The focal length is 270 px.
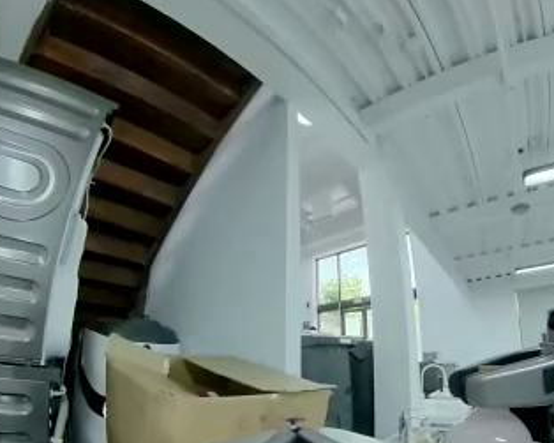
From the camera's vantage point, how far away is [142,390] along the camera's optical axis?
1.538ft

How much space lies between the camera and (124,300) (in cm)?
220.7

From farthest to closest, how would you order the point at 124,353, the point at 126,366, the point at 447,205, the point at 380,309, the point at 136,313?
the point at 447,205
the point at 136,313
the point at 380,309
the point at 124,353
the point at 126,366

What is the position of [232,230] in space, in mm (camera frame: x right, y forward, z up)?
(-262, 1569, -46)

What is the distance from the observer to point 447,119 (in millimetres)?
2001

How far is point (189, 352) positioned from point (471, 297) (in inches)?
262.20

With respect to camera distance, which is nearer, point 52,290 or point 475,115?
point 52,290

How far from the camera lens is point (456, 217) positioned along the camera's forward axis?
10.230ft

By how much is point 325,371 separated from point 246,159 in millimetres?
1372

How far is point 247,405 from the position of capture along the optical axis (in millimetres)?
509

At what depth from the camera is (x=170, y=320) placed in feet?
5.874

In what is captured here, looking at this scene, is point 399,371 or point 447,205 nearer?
point 399,371

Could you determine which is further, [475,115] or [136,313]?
[136,313]

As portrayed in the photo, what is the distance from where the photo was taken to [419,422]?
0.940 m

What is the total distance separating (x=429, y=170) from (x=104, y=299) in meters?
3.341

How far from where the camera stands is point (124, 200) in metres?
1.837

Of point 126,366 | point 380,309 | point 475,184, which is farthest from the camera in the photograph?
point 475,184

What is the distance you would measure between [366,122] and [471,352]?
595.8 centimetres

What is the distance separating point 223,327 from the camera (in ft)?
4.253

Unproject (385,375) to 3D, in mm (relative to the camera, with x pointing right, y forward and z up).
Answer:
(689, 1383, -923)

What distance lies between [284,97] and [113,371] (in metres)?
1.652

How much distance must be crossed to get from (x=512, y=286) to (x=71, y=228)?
7549 mm

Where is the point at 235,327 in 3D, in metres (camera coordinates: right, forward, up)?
(-0.210, 1.228, -0.512)
